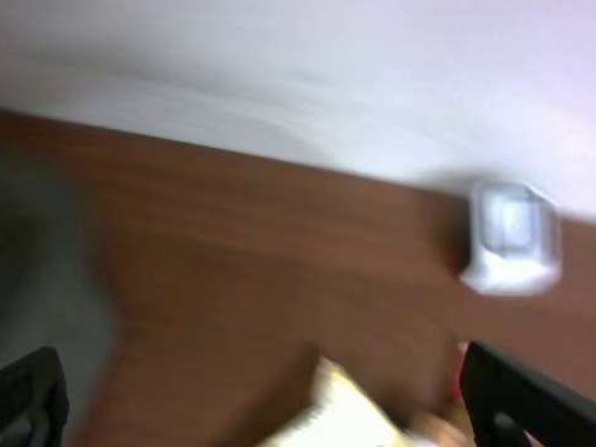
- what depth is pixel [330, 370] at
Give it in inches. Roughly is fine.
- Around 20 in.
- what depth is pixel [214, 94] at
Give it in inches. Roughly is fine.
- I'd estimate 20 in.
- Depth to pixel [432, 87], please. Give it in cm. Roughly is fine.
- 45 cm or so.
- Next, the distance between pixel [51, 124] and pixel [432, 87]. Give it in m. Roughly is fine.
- Just about 0.55 m.
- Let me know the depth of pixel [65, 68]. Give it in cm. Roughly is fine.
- The camera is 51 cm from pixel [65, 68].
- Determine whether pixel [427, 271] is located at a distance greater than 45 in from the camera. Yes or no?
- no
